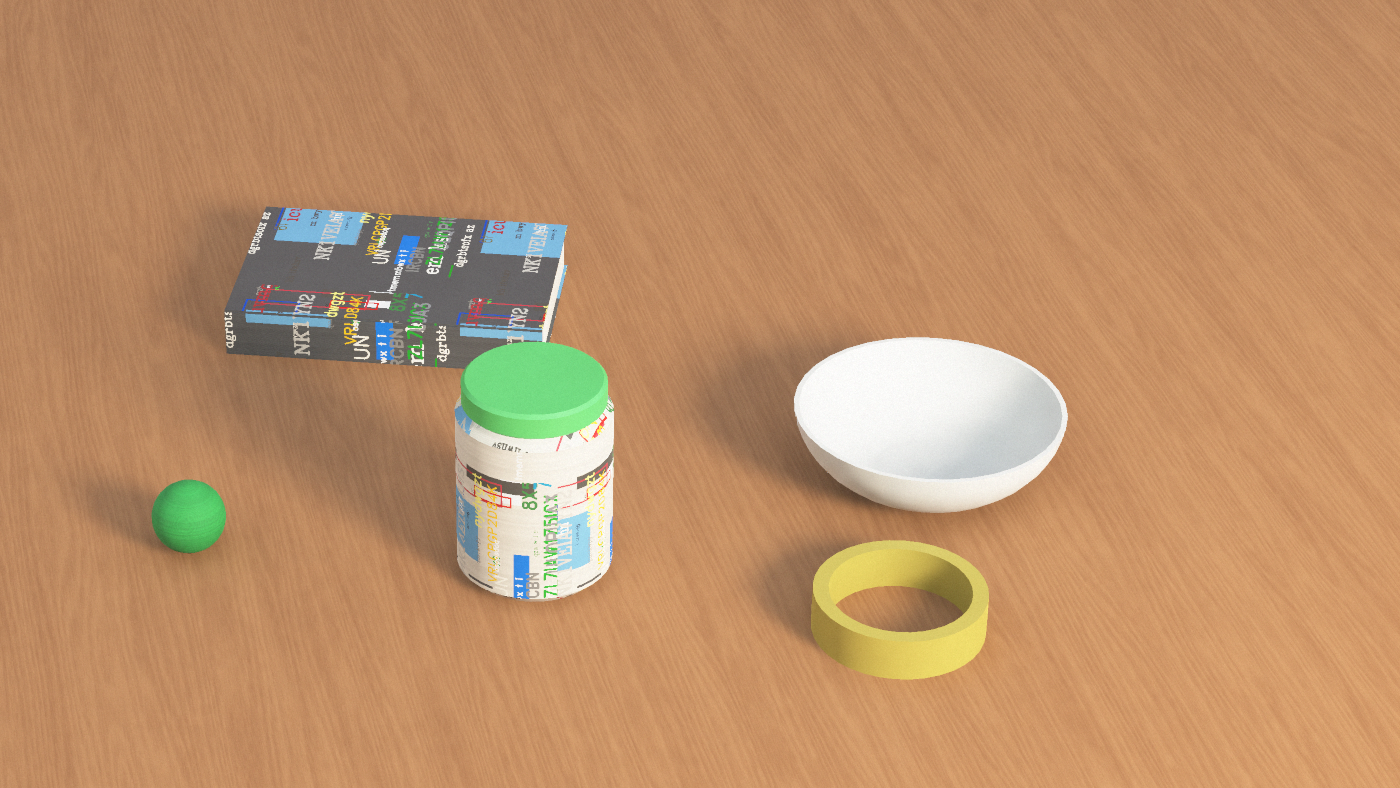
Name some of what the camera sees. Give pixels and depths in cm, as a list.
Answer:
- bowl (929, 422): 195.0 cm
- jar (534, 471): 175.0 cm

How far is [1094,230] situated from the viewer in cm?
216.4

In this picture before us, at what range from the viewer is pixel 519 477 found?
5.751ft

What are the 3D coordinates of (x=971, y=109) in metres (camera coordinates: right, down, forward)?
(0.185, -0.194, 2.306)

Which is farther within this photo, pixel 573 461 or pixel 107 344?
pixel 107 344

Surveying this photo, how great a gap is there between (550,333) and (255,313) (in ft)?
0.58

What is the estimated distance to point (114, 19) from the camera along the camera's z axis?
2393 millimetres

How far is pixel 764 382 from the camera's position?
1997mm

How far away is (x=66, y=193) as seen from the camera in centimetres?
217.3

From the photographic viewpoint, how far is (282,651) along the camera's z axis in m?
1.76

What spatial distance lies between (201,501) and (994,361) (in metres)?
0.46

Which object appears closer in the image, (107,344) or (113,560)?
(113,560)

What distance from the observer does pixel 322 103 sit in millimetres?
2290

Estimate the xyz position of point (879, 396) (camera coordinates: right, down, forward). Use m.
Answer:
(0.104, 0.001, 1.952)

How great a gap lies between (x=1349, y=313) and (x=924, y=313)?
0.26m

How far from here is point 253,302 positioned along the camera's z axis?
2003 mm

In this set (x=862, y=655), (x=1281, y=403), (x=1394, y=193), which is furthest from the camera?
(x=1394, y=193)

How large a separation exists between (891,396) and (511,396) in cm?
29.0
